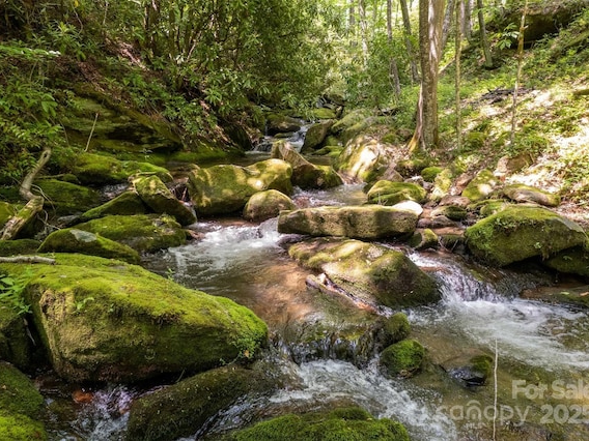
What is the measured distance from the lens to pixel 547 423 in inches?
139

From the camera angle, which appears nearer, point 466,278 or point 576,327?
point 576,327

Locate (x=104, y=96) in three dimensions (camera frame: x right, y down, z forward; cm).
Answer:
(-600, -391, 1184)

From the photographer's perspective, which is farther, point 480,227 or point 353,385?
point 480,227

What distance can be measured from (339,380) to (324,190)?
7811 millimetres

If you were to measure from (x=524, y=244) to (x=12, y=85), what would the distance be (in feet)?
27.1

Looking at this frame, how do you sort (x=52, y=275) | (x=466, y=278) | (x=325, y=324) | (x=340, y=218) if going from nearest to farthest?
(x=52, y=275) → (x=325, y=324) → (x=466, y=278) → (x=340, y=218)

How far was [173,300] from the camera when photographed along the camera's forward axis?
377cm

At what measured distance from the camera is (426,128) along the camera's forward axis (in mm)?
11604

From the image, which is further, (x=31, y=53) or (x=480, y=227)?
(x=480, y=227)

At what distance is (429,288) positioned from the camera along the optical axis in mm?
5767

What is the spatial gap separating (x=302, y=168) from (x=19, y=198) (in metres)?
6.99

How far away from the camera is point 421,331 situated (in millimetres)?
5014

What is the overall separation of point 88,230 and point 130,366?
4.33 metres

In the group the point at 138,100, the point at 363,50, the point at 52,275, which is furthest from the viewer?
the point at 363,50

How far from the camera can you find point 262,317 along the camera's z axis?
5043 mm

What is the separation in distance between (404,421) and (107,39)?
45.2ft

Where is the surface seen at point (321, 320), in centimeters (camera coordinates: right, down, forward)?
(35, 128, 487)

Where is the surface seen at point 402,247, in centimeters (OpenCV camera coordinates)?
(202, 51, 713)

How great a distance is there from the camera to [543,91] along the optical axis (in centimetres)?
1174

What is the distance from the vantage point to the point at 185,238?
7.69 meters

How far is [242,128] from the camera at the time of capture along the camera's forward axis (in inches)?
675

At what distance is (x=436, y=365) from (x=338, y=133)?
14.9 meters
